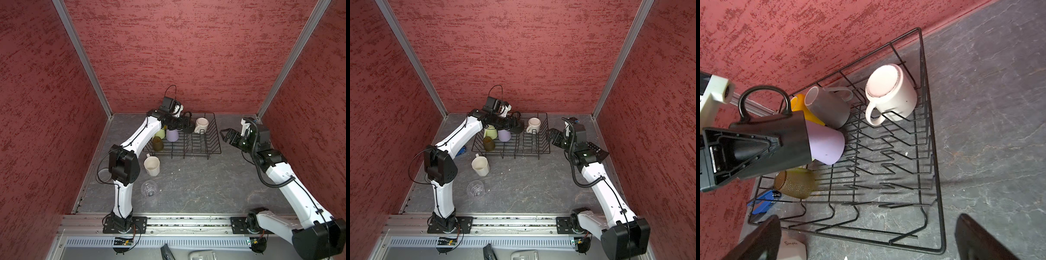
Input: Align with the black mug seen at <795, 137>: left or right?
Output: Left
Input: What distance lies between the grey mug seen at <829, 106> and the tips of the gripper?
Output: 37.0 cm
